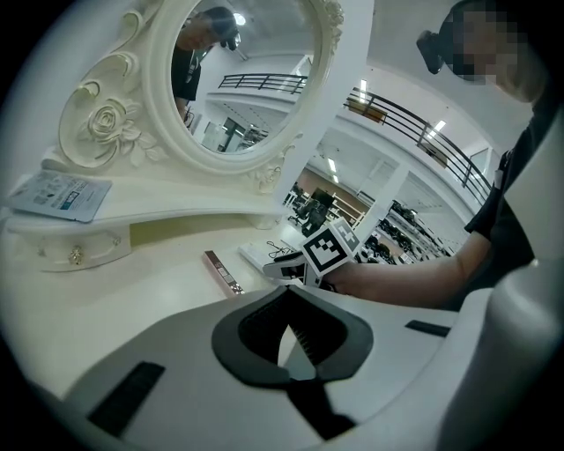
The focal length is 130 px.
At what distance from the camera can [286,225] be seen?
737 mm

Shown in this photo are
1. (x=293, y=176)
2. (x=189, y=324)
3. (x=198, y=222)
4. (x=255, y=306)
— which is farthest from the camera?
(x=293, y=176)

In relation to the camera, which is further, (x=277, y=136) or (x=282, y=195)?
(x=282, y=195)

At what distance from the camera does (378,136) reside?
75.59 inches

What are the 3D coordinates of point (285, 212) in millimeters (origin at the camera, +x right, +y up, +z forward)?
(8, 52, 590)

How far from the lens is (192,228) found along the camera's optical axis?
304 millimetres

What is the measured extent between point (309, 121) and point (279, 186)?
1.145 feet

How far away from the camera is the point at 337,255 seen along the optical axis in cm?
19.1

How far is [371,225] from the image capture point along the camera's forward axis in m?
2.22

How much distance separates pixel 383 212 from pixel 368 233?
47.5cm

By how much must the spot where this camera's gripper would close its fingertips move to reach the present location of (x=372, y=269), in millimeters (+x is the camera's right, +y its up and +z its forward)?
(135, -20, 78)

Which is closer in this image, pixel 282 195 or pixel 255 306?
pixel 255 306

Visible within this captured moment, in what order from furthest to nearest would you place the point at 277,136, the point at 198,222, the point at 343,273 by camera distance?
1. the point at 277,136
2. the point at 198,222
3. the point at 343,273

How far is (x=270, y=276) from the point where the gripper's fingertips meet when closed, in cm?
18.7

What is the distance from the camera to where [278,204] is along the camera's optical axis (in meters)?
0.62

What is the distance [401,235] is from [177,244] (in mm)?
3196

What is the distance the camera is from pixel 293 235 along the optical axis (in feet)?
2.12

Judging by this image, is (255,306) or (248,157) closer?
(255,306)

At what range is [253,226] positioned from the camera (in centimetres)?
50.4

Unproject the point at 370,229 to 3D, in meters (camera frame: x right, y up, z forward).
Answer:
(1.597, -0.096, 2.215)

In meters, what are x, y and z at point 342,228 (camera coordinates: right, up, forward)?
(0.096, -0.007, 0.210)

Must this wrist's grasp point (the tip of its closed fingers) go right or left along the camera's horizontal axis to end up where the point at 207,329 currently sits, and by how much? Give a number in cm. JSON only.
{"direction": "left", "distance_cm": 4.6}

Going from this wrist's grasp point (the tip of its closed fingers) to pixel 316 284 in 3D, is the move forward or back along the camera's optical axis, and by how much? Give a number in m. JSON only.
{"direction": "forward", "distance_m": 0.100}

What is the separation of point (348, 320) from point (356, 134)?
3049mm

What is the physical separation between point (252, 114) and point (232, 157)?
13.941 ft

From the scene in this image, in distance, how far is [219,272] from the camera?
0.738 ft

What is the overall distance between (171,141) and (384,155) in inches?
119.01
